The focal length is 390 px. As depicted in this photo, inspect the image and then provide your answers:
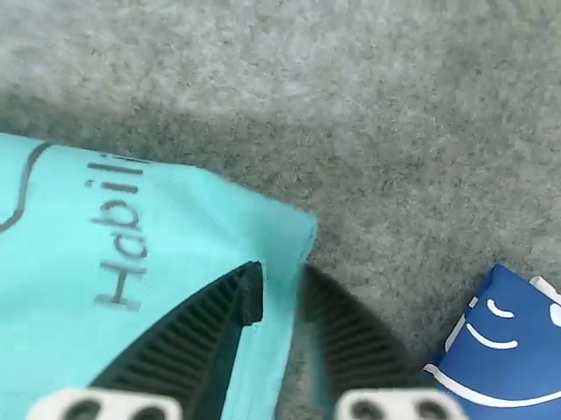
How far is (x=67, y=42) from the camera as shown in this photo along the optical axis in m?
0.160

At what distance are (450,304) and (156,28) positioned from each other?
183 mm

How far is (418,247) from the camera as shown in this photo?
0.189m

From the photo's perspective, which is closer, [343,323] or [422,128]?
[343,323]

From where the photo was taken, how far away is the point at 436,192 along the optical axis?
0.605 ft

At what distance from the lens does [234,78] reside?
0.552ft

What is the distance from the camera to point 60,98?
16.4cm

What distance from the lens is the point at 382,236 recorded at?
0.610 feet

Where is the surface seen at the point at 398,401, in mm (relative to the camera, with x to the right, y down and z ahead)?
(21, 36, 75)

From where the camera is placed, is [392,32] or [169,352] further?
[392,32]

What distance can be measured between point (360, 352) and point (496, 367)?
0.361 ft

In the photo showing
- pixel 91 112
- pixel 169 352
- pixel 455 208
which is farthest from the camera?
pixel 455 208

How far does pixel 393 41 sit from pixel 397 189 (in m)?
0.064

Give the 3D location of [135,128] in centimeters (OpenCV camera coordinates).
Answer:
(-6.5, -3.5, 16.9)

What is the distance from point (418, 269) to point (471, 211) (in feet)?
0.122

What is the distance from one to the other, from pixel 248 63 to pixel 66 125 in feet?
0.265

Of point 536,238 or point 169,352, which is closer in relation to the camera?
point 169,352

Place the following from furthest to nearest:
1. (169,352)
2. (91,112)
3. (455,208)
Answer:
(455,208), (91,112), (169,352)

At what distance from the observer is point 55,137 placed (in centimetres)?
16.7

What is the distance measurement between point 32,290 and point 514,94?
214mm

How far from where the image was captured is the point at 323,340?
0.095 metres

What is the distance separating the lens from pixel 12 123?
0.164 metres

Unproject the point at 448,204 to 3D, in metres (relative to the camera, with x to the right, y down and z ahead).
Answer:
(0.075, -0.003, 0.186)
